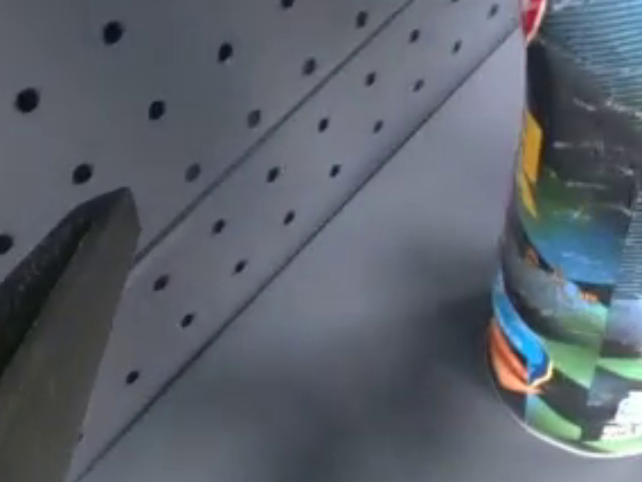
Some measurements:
range to the spot at pixel (210, 39)	197mm
range to the spot at pixel (577, 111)	123mm
range to the spot at pixel (161, 194)	209mm
